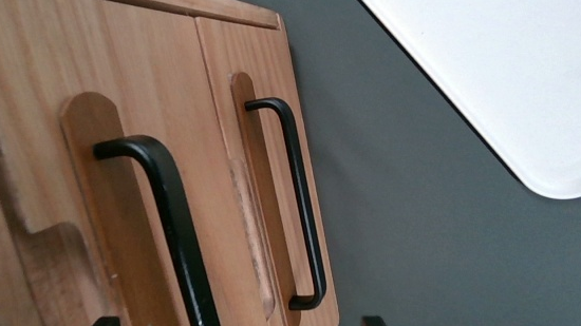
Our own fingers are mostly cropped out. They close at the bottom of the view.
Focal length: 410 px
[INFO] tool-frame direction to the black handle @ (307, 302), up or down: down
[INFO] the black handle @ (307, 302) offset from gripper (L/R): 4.5 centimeters to the right
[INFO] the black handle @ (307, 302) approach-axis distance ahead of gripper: 16.3 centimeters
